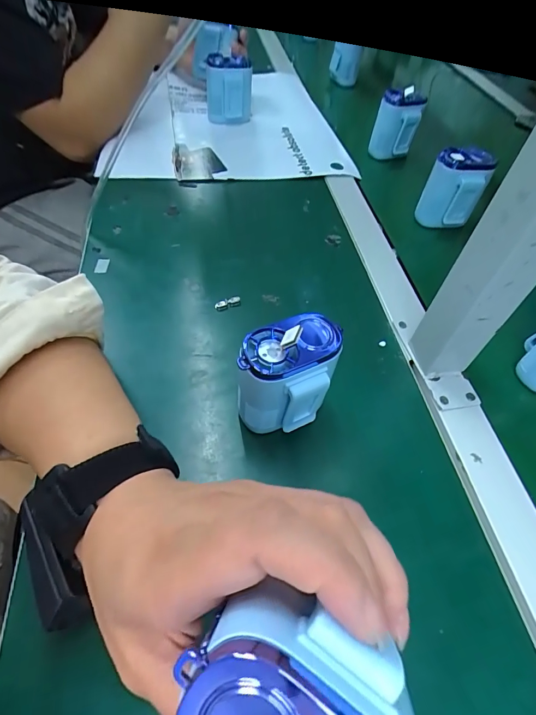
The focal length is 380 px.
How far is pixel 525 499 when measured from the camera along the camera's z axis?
0.933ft

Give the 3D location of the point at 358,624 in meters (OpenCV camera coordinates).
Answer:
(0.025, 0.073, 0.105)

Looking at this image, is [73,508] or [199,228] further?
[199,228]

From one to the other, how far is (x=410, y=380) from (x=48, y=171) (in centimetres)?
62.5

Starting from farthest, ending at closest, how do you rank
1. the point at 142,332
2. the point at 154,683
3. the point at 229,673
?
the point at 142,332 → the point at 154,683 → the point at 229,673

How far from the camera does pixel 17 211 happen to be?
62.5 cm

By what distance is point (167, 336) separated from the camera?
1.143ft

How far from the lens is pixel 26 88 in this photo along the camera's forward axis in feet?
1.477

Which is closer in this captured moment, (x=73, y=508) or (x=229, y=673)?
(x=229, y=673)

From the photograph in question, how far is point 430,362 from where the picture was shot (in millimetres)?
321

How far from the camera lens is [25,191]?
620 mm

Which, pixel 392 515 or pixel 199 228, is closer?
pixel 392 515

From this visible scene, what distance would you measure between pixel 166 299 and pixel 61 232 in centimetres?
36.8

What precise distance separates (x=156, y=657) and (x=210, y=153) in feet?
1.945

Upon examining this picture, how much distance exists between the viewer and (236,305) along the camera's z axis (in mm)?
370

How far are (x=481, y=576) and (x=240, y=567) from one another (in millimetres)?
218

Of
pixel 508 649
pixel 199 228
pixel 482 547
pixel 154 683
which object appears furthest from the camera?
pixel 199 228

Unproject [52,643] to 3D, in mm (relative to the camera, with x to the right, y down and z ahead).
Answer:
(-109, 145, 195)

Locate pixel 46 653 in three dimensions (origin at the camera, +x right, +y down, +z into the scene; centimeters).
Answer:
(-11.1, 14.9, 19.4)

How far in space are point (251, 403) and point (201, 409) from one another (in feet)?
0.190

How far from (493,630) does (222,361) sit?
0.845 feet

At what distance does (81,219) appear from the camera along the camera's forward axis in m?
0.597

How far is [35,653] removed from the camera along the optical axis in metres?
0.193
